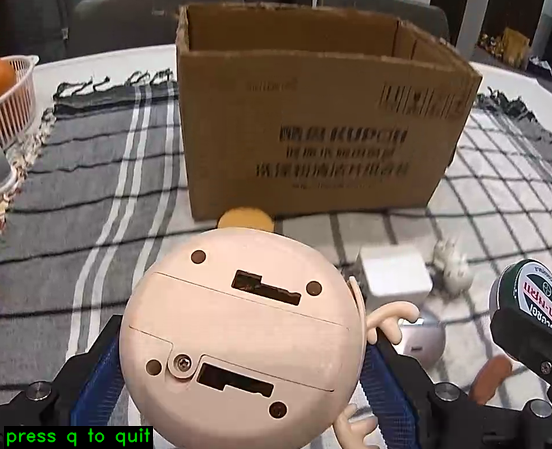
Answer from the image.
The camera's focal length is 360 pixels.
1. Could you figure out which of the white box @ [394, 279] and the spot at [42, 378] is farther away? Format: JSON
{"estimate": "white box @ [394, 279]"}
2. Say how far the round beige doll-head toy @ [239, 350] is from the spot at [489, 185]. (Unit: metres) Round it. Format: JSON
{"estimate_m": 0.41}
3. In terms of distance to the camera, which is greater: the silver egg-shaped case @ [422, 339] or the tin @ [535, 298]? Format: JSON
{"estimate": "silver egg-shaped case"}
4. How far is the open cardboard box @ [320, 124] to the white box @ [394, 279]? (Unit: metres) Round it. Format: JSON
{"estimate_m": 0.12}
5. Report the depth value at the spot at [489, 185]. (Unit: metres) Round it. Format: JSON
{"estimate_m": 0.38}
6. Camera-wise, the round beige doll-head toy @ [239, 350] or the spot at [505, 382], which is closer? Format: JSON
{"estimate": "round beige doll-head toy @ [239, 350]"}
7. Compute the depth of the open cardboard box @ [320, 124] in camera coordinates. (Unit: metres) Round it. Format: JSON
{"estimate_m": 0.24}
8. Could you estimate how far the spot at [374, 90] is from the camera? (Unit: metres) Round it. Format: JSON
{"estimate_m": 0.23}
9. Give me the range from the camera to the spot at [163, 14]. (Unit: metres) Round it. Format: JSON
{"estimate_m": 0.58}
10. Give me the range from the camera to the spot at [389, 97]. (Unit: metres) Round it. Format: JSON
{"estimate_m": 0.23}
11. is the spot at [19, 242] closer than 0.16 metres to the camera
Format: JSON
{"estimate": false}
